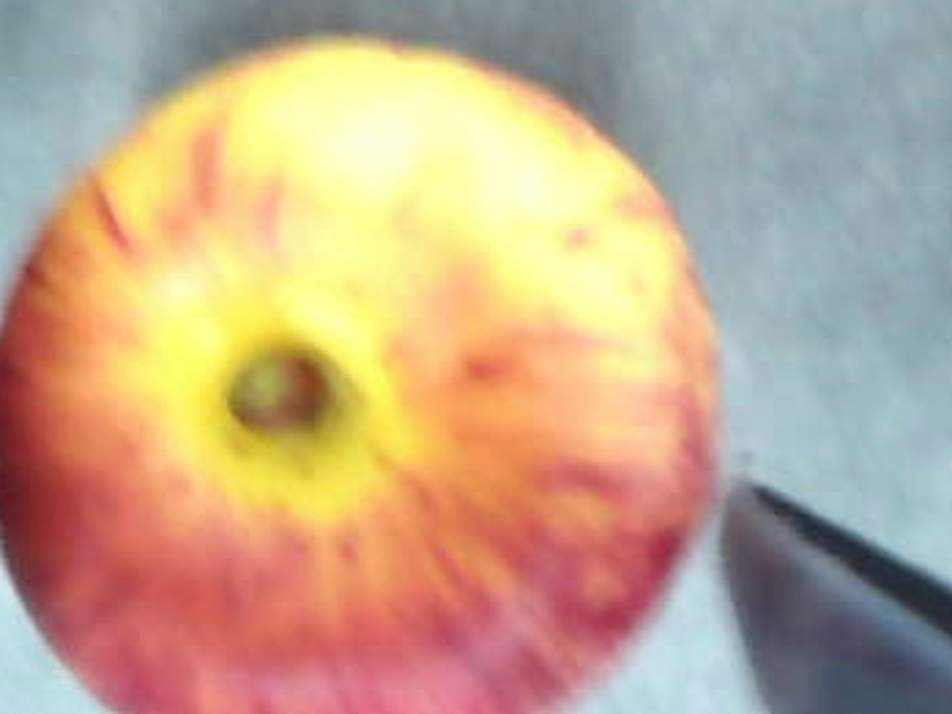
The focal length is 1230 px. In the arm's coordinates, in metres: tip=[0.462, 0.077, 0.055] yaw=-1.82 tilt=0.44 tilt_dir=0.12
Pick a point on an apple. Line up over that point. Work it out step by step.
Apple: pixel (348, 403)
Going straight down, the gripper lands at: (313, 508)
Offset right in the image: about 0.008 m
Offset up in the image: about 0.013 m
Image right, in the arm's axes = (cos(yaw), sin(yaw)) = (cos(-1.82), sin(-1.82)) = (-0.247, -0.969)
Image up, in the arm's axes = (-sin(yaw), cos(yaw)) = (0.969, -0.247)
Move = offset right * image right + offset up * image up = 0.008 * (-0.247, -0.969) + 0.013 * (0.969, -0.247) = (0.011, -0.011) m
Goal = tip + move = (0.462, 0.077) + (0.011, -0.011) = (0.473, 0.066) m
Length of the move = sqrt(0.011^2 + (-0.011)^2) = 0.016 m
Lined up to begin with (within 0.02 m)? 0.016 < 0.02, so yes
